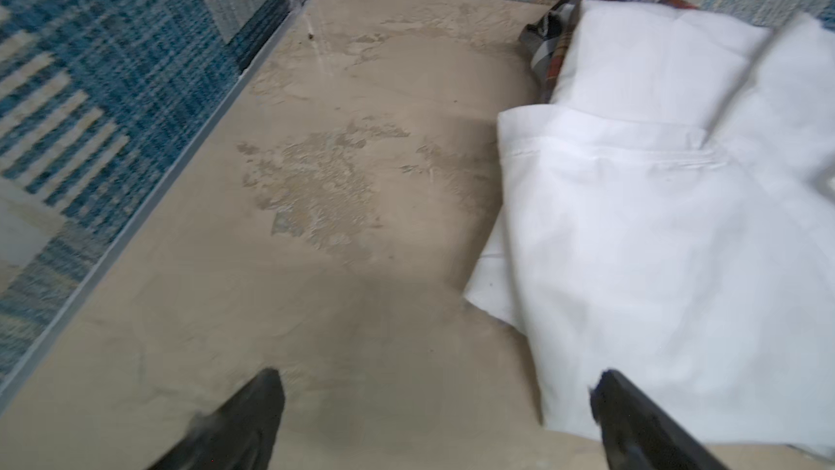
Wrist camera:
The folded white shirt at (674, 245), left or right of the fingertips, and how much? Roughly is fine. 0.11 m right
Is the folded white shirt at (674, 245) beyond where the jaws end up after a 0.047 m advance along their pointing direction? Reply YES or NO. YES
